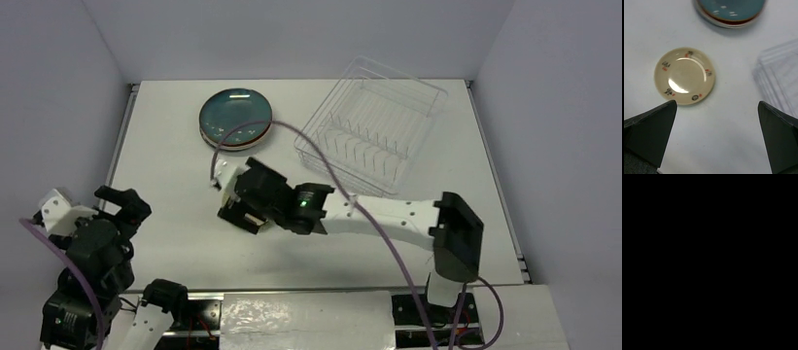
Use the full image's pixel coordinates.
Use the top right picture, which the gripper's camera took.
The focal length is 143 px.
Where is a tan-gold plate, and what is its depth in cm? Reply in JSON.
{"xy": [684, 75], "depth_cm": 38.3}
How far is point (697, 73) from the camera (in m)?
0.387
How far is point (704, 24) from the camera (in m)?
0.422
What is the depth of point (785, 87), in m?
0.421
